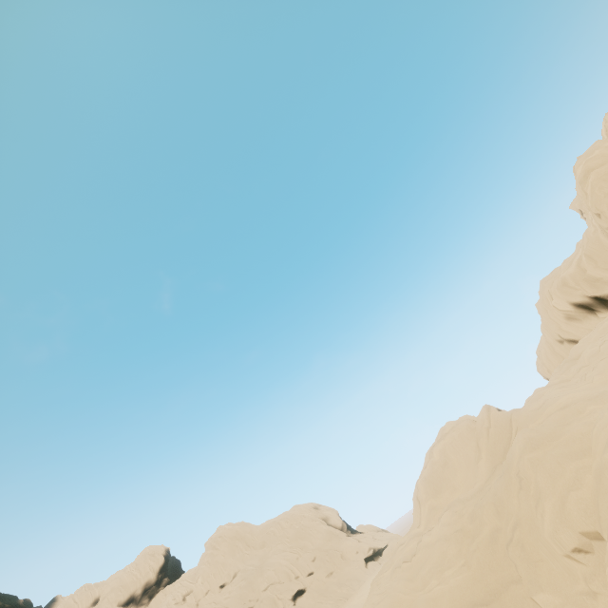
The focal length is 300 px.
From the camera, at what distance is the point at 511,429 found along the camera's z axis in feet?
55.9

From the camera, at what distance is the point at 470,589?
46.9 ft

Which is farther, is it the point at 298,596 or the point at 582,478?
the point at 298,596

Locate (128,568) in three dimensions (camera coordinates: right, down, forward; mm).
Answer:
(-44864, 67721, 77812)

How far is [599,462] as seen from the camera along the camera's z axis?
1102cm

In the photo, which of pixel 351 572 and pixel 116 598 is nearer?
pixel 351 572

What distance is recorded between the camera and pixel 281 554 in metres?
63.4

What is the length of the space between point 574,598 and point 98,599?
106944 millimetres

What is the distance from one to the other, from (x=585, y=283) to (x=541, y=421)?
1600 centimetres

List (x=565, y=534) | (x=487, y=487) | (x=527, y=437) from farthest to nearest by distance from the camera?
(x=487, y=487)
(x=527, y=437)
(x=565, y=534)

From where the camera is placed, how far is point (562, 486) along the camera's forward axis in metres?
11.9

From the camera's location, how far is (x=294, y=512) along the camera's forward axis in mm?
72625

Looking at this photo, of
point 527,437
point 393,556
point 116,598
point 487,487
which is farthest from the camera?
point 116,598

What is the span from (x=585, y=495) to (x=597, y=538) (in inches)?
56.2

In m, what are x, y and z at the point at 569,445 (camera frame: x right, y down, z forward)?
(10.98, 5.83, 12.57)

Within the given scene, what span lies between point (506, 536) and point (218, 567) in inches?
3026

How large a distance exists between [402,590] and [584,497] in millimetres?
11639

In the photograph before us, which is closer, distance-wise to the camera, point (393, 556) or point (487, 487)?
point (487, 487)

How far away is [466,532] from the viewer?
1636cm

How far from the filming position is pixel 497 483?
15000mm

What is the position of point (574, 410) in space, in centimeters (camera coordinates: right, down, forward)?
(1238, 489, 1392)

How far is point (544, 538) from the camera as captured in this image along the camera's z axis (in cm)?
1212

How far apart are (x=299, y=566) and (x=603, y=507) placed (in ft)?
221
